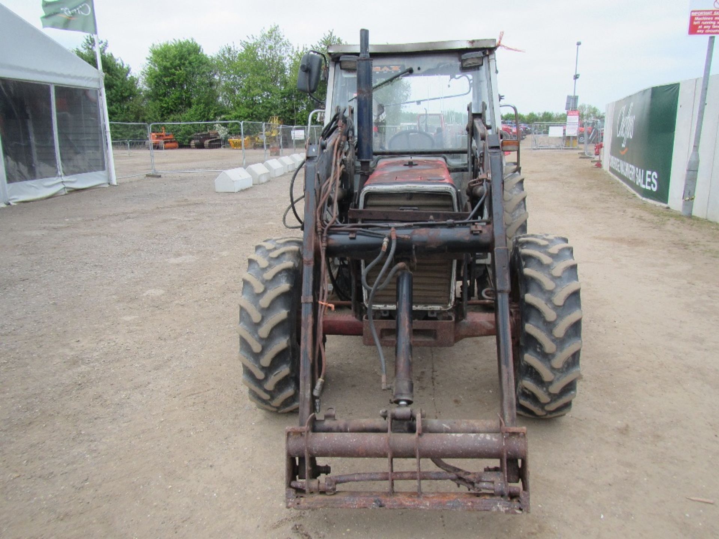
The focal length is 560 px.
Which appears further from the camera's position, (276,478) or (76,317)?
(76,317)

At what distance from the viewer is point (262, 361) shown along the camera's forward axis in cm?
340

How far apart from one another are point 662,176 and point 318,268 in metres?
10.9

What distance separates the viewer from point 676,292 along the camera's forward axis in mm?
6164

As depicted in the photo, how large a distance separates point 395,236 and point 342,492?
1.36 m

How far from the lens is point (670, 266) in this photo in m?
7.23

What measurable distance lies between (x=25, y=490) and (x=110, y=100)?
155 ft

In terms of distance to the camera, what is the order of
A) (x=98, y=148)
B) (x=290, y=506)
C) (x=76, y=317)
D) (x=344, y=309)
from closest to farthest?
1. (x=290, y=506)
2. (x=344, y=309)
3. (x=76, y=317)
4. (x=98, y=148)

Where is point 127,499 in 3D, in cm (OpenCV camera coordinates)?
(-125, 124, 302)

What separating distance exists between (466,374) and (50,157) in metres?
13.5

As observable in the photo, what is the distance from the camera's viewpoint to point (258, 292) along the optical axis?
11.3 ft

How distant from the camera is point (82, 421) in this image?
3.83 m

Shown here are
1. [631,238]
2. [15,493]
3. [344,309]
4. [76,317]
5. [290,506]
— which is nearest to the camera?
[290,506]

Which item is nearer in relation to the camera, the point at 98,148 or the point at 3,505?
the point at 3,505

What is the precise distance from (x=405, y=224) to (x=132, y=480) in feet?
6.99

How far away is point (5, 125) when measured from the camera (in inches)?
490

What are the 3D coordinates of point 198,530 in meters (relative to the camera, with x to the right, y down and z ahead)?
(-0.79, 1.29, 2.78)

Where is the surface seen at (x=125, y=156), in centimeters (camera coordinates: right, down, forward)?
(-1197, -579, 2873)

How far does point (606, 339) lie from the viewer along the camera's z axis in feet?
16.1

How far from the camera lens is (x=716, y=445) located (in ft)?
11.0

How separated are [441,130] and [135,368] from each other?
10.7 ft

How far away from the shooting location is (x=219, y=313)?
5781mm

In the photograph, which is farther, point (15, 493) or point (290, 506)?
point (15, 493)
